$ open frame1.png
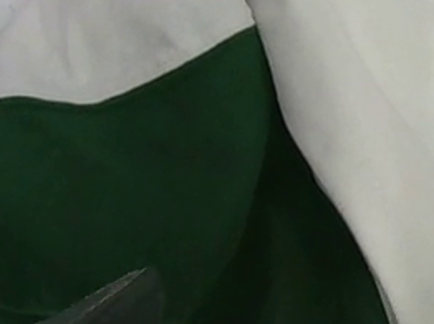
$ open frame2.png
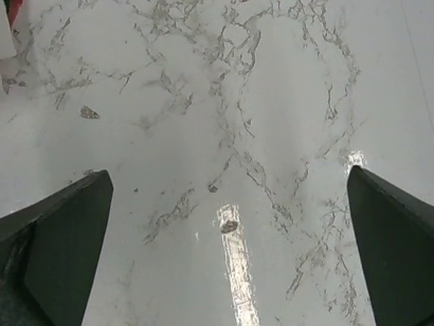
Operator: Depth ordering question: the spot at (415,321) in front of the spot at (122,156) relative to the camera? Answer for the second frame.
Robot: yes
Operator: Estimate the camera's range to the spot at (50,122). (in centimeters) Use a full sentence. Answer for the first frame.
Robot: The picture puts the spot at (50,122) at a depth of 22.3 cm.
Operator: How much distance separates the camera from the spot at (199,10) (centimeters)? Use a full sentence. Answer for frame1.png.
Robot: The spot at (199,10) sits 23.0 cm from the camera.
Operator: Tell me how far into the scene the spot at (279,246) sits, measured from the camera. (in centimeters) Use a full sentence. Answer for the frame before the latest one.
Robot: The depth of the spot at (279,246) is 24.7 cm.
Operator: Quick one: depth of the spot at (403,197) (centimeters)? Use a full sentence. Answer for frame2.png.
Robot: The camera sees the spot at (403,197) at a depth of 11.3 cm.
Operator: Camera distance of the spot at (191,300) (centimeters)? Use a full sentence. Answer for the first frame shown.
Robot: Seen from the camera, the spot at (191,300) lies at a depth of 21.7 cm.
